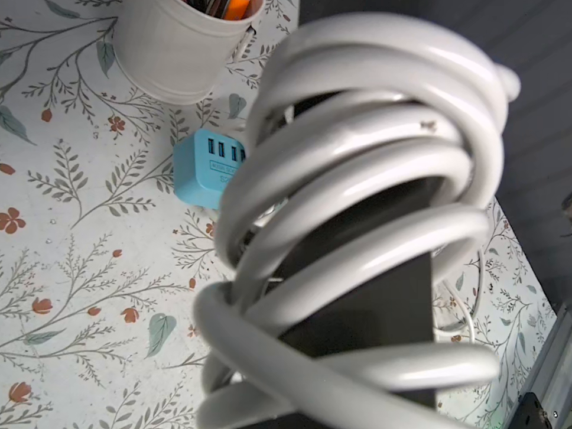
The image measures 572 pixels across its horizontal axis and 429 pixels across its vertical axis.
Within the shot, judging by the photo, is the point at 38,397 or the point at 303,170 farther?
the point at 38,397

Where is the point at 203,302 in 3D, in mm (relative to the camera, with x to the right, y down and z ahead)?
(-15, 16, 78)

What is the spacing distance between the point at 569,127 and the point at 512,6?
192 millimetres

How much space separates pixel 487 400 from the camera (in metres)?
0.486

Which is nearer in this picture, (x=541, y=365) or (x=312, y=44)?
(x=312, y=44)

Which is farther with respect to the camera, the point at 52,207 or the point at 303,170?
the point at 52,207

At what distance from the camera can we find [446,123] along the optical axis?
76mm

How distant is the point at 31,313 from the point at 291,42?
0.972 feet

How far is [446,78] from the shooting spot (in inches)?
2.90

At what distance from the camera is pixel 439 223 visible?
72mm

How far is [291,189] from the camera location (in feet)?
0.259

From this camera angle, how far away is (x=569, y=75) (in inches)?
20.86

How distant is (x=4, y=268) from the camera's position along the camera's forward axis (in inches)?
12.01

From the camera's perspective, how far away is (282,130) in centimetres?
8.2

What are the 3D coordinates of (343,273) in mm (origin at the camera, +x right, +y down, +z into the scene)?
(10, 10, 68)

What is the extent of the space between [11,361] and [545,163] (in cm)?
69.7

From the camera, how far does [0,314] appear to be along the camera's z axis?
0.971 feet

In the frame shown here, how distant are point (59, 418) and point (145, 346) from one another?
0.065m

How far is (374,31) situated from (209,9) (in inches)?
12.60

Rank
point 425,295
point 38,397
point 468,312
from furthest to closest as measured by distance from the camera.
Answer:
1. point 468,312
2. point 38,397
3. point 425,295

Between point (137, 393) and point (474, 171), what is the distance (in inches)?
12.16

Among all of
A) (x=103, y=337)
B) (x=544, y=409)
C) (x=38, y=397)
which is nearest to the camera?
(x=38, y=397)

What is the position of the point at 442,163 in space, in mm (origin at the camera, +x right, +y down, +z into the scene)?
(31, -9, 75)
